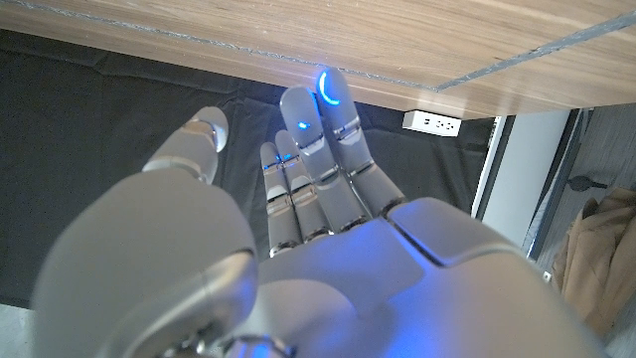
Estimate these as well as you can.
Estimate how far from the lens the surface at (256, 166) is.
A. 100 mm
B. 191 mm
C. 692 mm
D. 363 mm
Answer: C. 692 mm
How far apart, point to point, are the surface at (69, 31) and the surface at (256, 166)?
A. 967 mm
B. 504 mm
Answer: B. 504 mm
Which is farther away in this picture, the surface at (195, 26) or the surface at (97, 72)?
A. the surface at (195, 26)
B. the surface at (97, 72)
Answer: B. the surface at (97, 72)
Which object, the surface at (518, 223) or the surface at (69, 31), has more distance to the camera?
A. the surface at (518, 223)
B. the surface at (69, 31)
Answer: A. the surface at (518, 223)
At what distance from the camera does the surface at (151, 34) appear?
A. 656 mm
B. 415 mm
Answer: B. 415 mm
